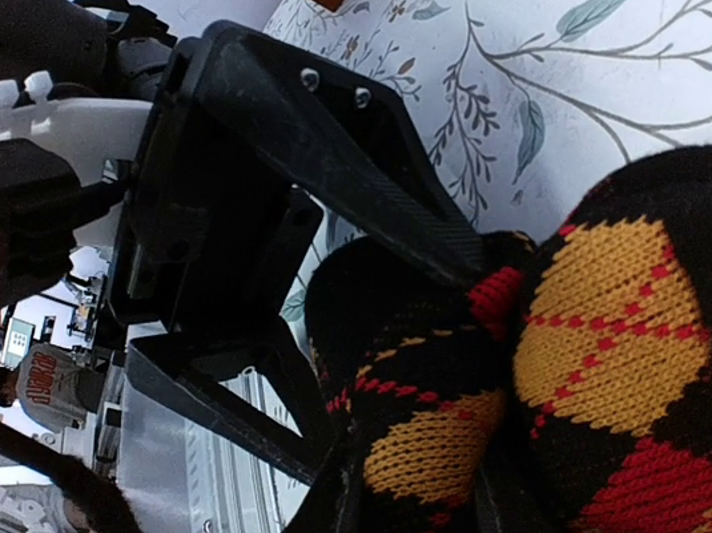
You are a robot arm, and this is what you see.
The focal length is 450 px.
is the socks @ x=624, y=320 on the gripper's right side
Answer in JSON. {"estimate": true}
